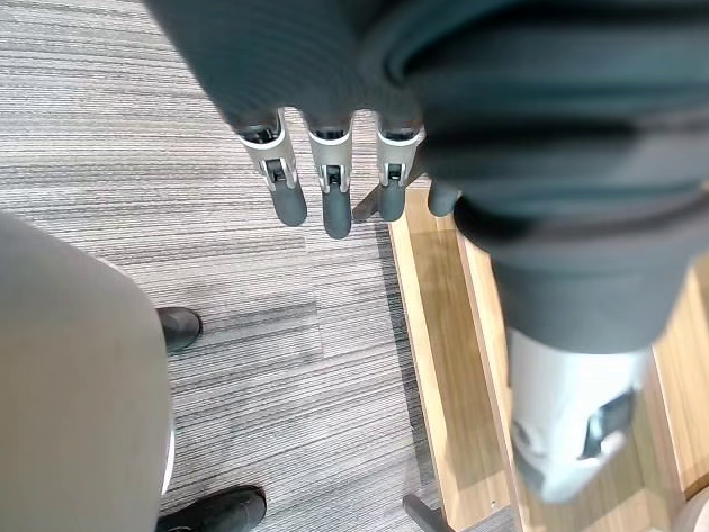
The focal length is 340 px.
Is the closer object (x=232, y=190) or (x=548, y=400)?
(x=548, y=400)

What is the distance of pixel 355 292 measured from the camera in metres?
0.575

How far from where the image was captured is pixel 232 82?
0.074 metres

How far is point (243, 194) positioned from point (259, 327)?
0.207 m

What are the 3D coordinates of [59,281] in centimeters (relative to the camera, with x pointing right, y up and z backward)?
(-11.8, -0.6, -14.0)

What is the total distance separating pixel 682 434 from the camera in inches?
8.18

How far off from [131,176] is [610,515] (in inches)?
27.60

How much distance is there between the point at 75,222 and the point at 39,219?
3.8 centimetres

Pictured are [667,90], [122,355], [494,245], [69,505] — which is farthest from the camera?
[122,355]

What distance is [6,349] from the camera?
10.8 cm

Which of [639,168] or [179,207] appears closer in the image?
[639,168]

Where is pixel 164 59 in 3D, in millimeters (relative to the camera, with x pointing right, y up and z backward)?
(-282, 308, -524)

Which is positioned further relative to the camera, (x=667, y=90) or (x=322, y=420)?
(x=322, y=420)

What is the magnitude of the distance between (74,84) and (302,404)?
0.548m

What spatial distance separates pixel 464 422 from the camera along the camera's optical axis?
497 millimetres

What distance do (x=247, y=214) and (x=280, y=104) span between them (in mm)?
477

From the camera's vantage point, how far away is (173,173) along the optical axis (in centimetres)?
50.3

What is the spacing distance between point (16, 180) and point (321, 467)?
56.5 centimetres

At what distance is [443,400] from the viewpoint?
49.7 cm

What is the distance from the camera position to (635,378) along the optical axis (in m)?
0.056

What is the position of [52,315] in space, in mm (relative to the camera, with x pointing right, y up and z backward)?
(-112, -18, -129)

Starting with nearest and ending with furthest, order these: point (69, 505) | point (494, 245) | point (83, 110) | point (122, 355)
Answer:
point (494, 245) → point (69, 505) → point (122, 355) → point (83, 110)

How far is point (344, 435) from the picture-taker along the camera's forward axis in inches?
21.10
